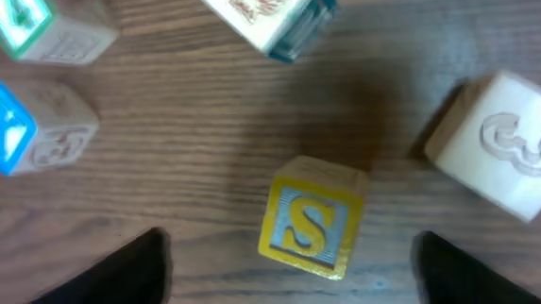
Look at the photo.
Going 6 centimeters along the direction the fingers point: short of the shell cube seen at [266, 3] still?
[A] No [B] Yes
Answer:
[A] No
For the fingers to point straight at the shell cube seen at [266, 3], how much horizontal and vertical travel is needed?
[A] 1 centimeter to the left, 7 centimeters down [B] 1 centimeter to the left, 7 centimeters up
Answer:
[B] 1 centimeter to the left, 7 centimeters up
